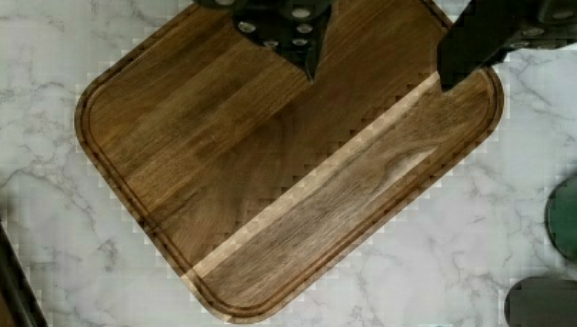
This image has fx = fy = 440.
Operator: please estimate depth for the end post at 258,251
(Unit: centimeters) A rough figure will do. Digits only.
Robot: Not in this picture
Operator: I'm wondering how far point 196,272 is from point 140,42. (Unit: centimeters) A rough figure will do. Digits only.
Robot: 26
Operator: distance from camera to point 220,109, in centimeters? A rough figure will do. Digits only.
Robot: 47
Operator: Find a wooden tray and give the pixel.
Robot: 284,170
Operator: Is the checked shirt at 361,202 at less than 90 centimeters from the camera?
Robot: Checked shirt not found
